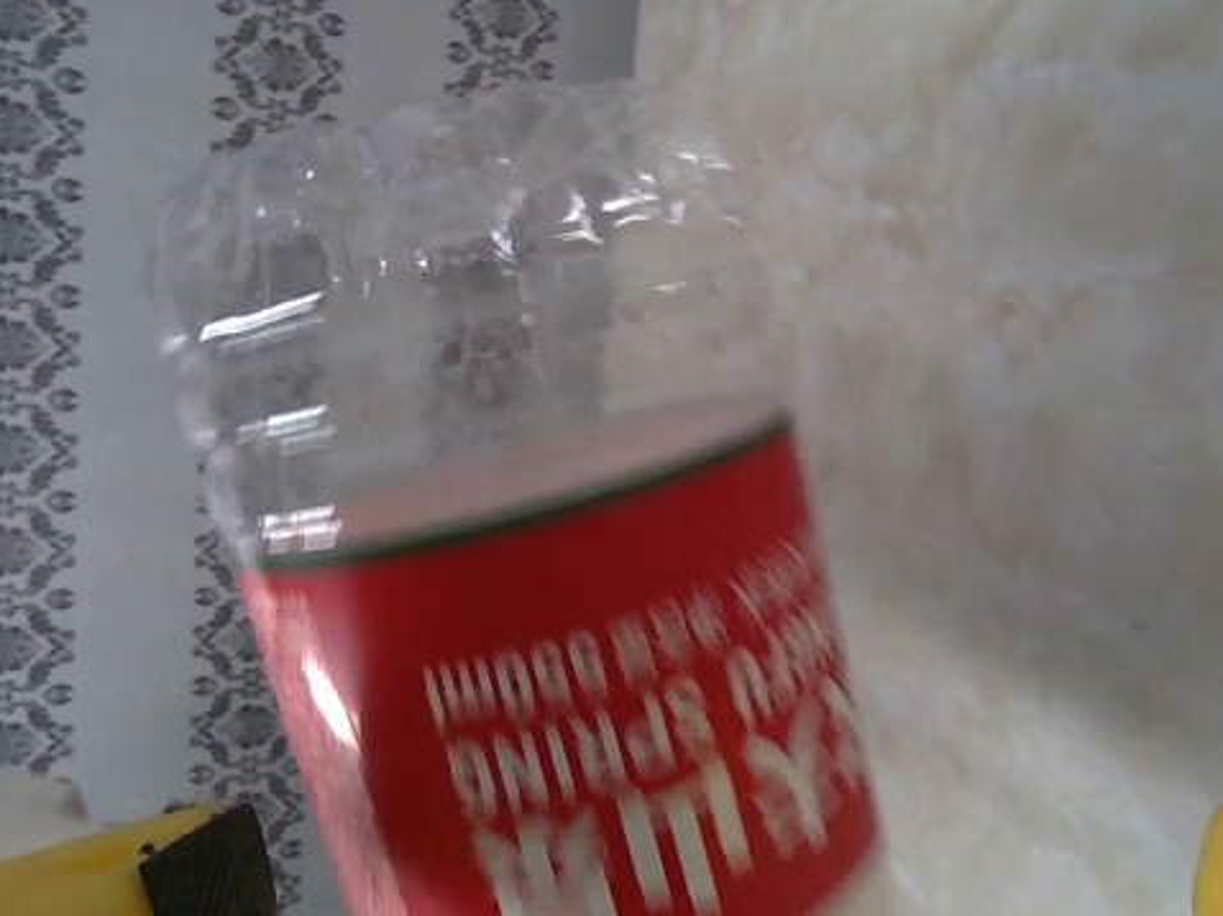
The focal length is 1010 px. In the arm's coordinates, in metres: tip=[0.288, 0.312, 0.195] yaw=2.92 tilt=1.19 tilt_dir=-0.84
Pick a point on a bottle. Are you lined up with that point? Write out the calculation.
Bottle: at (548, 786)
Where the gripper would land if it went straight down: right of the image
Gap right in the image ~ -0.015 m
Gap up in the image ~ 0.005 m
Image right, in the arm's axes = (cos(yaw), sin(yaw)) = (cos(2.92), sin(2.92)) = (-0.976, 0.220)
Image up, in the arm's axes = (-sin(yaw), cos(yaw)) = (-0.220, -0.976)
Move = gap right * image right + gap up * image up = -0.015 * (-0.976, 0.220) + 0.005 * (-0.220, -0.976) = (0.014, -0.008) m
Goal = tip + move = (0.288, 0.312) + (0.014, -0.008) = (0.302, 0.304) m
Distance to move = sqrt(0.014**2 + (-0.008)**2) = 0.016 m
Lined up (within 0.02 m)? 0.016 < 0.02, so yes
